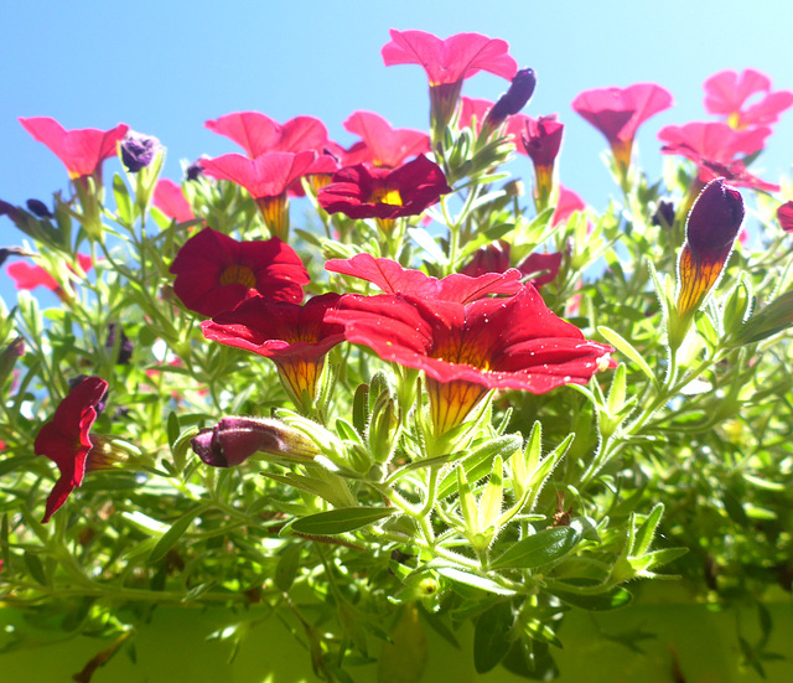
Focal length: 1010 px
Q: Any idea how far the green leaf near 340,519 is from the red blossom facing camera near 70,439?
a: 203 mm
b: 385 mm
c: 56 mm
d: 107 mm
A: c: 56 mm
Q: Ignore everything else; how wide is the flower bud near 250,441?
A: 5 mm
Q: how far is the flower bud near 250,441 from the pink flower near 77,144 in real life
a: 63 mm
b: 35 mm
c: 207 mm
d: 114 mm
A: d: 114 mm
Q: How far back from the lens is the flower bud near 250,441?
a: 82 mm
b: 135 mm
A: b: 135 mm
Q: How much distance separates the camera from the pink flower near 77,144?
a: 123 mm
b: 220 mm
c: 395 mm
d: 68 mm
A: b: 220 mm
